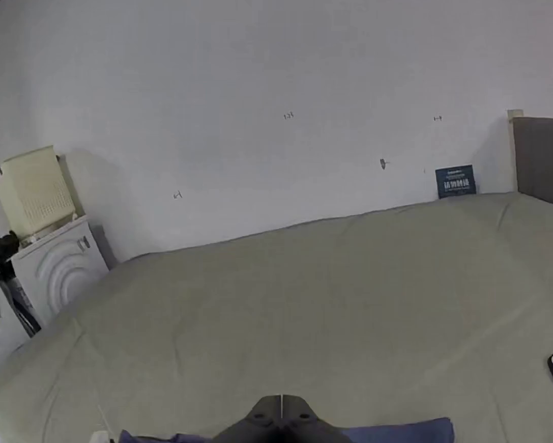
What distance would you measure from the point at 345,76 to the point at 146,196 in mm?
1129

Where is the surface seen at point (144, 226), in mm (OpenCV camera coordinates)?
(-737, 8, 1518)

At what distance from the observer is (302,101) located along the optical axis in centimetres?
115.5

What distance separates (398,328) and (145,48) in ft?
5.10

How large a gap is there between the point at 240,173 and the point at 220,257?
16.55 inches

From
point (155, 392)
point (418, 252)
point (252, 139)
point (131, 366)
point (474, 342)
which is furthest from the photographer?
point (252, 139)

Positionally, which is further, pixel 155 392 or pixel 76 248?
pixel 76 248

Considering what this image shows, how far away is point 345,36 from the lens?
1.03 meters

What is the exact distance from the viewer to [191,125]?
1.29 m

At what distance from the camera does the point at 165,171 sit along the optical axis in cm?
138.8

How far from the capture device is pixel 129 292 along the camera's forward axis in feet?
3.27

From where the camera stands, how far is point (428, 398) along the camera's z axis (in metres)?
0.30

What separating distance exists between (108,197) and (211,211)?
0.69 m

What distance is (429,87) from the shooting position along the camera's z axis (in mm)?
1018

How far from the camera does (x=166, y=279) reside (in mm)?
1011

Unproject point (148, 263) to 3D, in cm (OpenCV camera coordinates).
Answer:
(-62.4, 18.7, 131.1)

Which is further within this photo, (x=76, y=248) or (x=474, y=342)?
(x=76, y=248)

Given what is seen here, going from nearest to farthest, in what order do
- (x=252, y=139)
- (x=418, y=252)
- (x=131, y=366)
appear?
(x=131, y=366)
(x=418, y=252)
(x=252, y=139)

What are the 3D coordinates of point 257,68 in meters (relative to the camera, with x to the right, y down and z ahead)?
(-0.082, -0.660, 1.148)

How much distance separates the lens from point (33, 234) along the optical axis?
3.987 feet

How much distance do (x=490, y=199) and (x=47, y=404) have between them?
1550 mm

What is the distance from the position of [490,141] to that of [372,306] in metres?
1.02

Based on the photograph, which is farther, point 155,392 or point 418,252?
point 418,252
